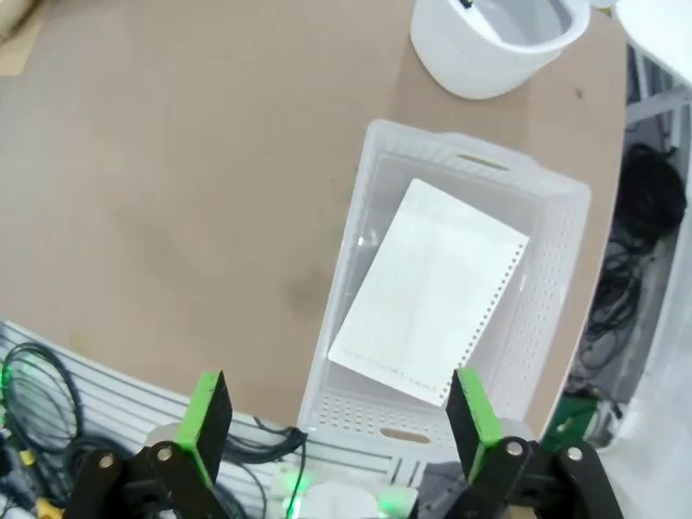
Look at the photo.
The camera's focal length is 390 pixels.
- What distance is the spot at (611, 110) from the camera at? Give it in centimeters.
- 36.9 cm.
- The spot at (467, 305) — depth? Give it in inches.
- 15.8 in.
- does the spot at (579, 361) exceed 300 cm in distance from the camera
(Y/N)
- N.
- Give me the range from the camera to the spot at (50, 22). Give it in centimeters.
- 36.4 cm.
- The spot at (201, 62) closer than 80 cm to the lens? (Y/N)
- Y.
